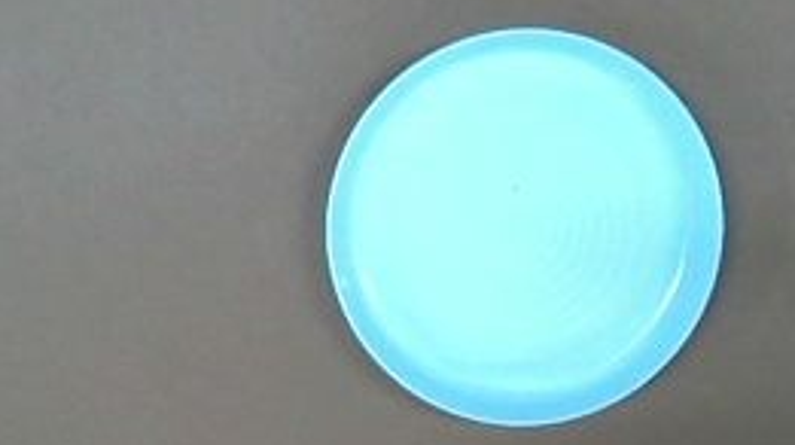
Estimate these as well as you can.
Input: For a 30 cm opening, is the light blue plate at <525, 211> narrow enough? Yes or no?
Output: yes
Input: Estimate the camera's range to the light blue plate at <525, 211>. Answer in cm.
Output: About 56.8 cm.
